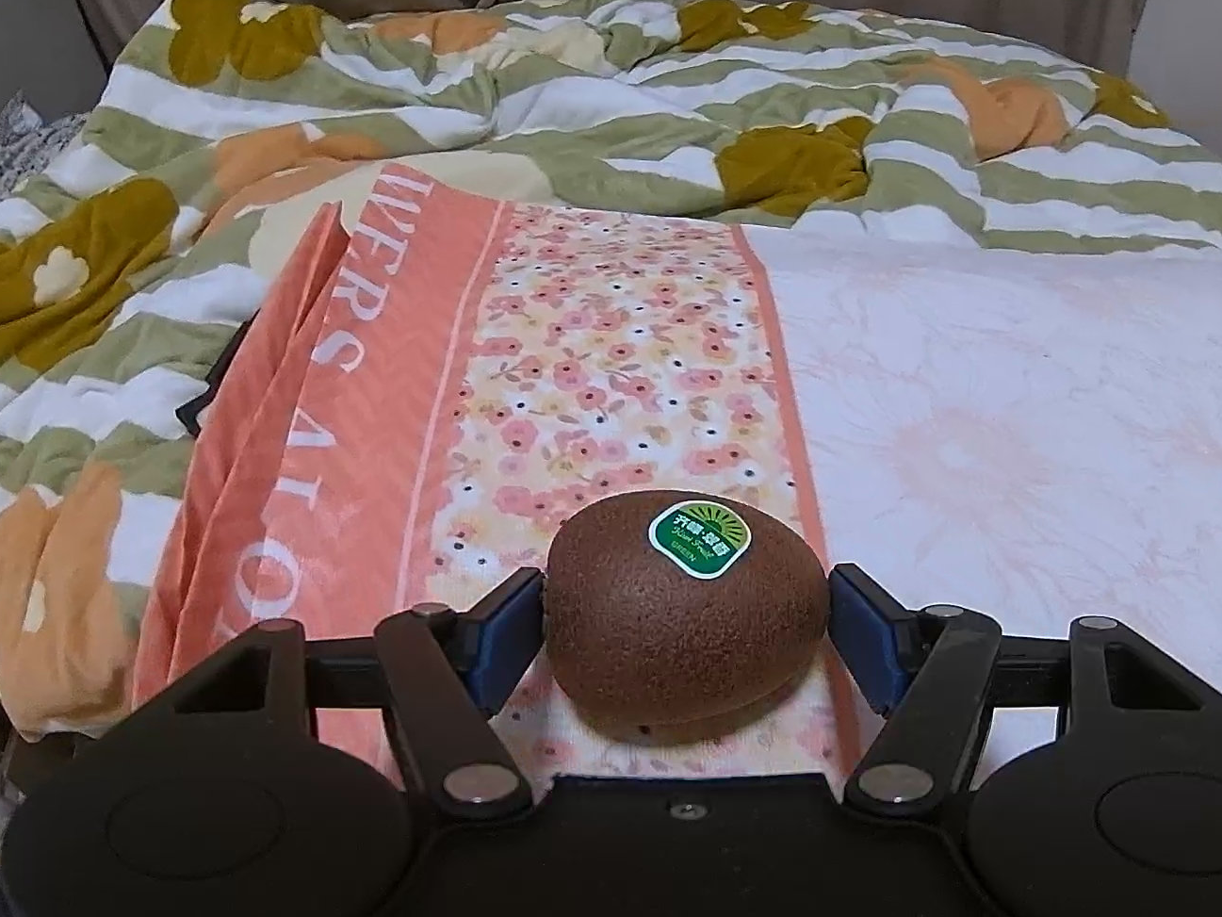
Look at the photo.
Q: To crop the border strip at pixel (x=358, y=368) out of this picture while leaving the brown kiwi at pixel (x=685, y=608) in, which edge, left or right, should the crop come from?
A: left
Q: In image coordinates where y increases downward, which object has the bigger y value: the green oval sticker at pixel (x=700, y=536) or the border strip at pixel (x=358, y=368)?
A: the green oval sticker
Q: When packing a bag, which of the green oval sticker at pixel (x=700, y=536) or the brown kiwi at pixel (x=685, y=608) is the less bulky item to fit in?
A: the green oval sticker
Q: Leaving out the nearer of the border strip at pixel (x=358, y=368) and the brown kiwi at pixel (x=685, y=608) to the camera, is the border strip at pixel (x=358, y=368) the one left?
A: yes
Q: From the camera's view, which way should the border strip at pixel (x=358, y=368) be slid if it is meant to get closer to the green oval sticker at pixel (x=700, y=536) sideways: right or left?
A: right
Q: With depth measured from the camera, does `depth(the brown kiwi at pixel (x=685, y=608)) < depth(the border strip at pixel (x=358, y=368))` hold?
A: yes
